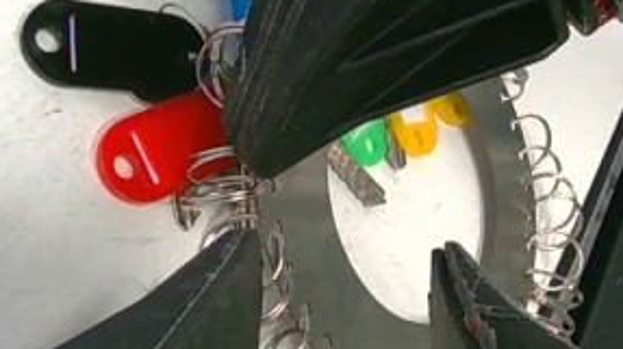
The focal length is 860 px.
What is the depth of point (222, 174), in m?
0.224
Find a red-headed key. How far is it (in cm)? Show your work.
Pixel: (146, 152)
Edge pixels: (147, 111), (179, 191)
Span in the image = sqrt((179 - 147)^2 + (191 - 111)^2) = 86 px
True span ≈ 2.2 cm
Depth = focal length * true span / span in the image = 860 * 2.2 / 86 = 22.0 cm
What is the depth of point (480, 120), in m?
0.311
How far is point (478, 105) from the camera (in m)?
0.310
